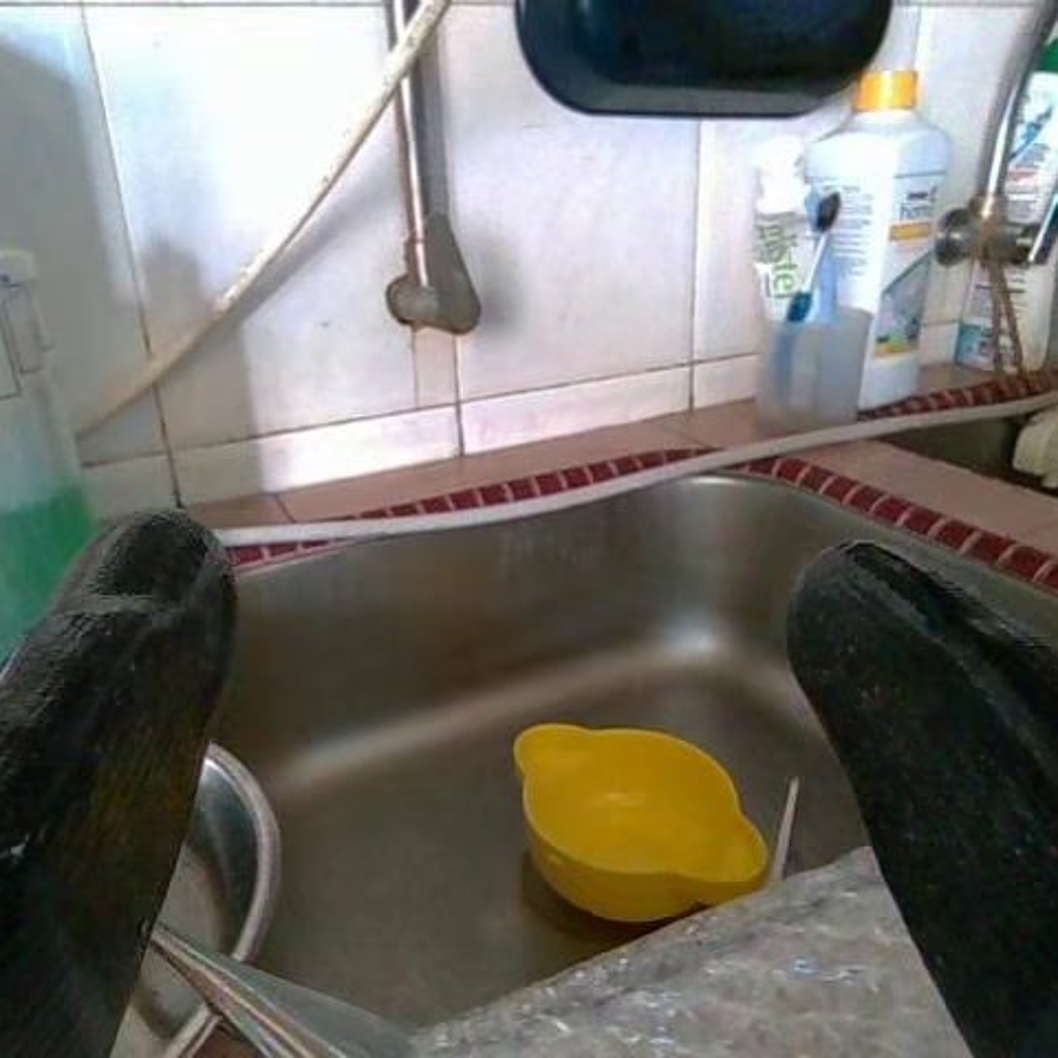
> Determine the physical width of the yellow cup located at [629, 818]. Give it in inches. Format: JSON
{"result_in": 4.1}
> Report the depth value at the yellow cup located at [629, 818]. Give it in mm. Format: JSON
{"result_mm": 449}
